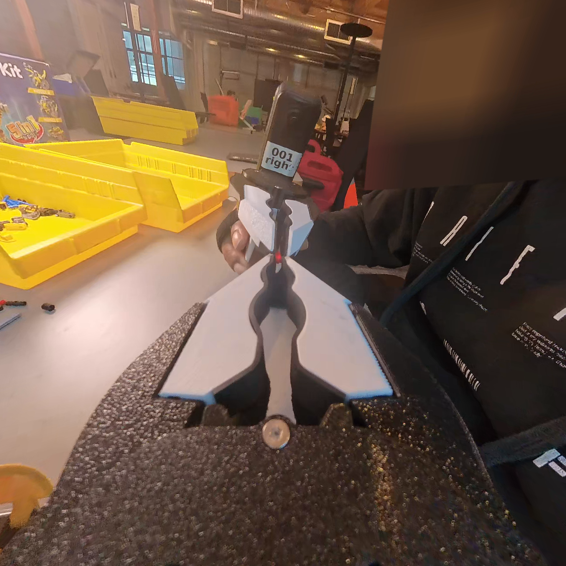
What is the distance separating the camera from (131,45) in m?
3.65

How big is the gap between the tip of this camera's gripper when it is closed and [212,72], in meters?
6.25

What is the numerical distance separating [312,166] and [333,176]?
0.11 metres

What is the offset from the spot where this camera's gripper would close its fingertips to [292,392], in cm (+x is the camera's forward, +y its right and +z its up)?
(7.4, 0.9, -11.9)

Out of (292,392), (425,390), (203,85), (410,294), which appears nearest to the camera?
(425,390)

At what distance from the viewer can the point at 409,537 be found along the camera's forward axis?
39 mm

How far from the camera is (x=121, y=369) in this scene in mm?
220

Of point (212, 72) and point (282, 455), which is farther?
point (212, 72)

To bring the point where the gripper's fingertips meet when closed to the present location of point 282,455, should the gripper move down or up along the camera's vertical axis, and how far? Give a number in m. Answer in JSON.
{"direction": "down", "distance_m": 0.051}

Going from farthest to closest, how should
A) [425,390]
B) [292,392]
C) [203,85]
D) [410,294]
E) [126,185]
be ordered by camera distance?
[203,85] → [126,185] → [410,294] → [292,392] → [425,390]

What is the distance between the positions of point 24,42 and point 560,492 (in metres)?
0.94

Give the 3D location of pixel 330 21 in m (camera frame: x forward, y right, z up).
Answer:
(4.411, 0.884, 4.866)

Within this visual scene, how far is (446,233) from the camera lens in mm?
261

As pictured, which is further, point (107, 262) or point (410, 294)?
point (107, 262)

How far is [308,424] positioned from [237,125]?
3.75m

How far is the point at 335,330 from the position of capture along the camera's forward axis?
84mm

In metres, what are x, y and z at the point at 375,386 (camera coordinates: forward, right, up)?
(0.066, 0.026, -0.029)

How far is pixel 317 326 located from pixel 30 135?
0.73 m

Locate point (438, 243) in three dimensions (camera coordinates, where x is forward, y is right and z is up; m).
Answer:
(0.268, 0.176, 0.044)

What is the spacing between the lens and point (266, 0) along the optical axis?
173.37 inches

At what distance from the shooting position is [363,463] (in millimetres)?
48

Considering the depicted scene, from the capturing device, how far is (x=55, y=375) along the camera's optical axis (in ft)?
0.68

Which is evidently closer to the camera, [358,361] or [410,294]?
[358,361]

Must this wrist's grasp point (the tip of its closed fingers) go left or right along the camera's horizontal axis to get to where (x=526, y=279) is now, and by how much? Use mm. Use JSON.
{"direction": "right", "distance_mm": 182}

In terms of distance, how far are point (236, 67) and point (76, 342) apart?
631.5cm

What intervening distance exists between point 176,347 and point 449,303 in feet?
0.82

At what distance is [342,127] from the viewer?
4.79m
